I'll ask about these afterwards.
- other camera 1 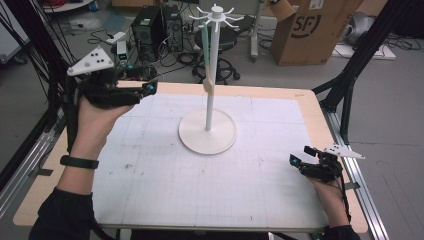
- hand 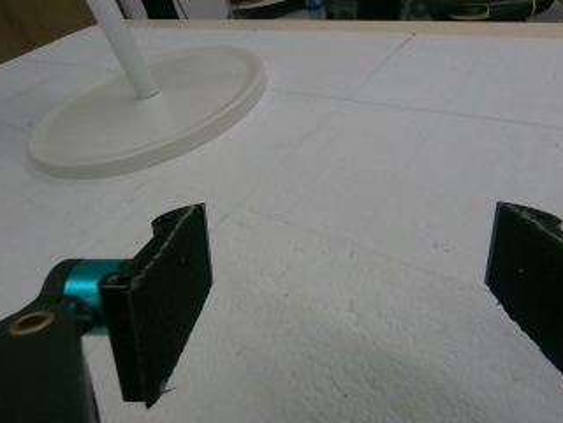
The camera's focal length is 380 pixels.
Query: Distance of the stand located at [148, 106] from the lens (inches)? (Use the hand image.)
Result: approximately 12.9 inches
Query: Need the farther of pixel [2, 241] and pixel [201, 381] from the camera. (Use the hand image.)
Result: pixel [2, 241]
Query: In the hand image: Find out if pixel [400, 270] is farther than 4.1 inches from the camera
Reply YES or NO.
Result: YES
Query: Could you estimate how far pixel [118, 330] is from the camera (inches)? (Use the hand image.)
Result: approximately 2.6 inches
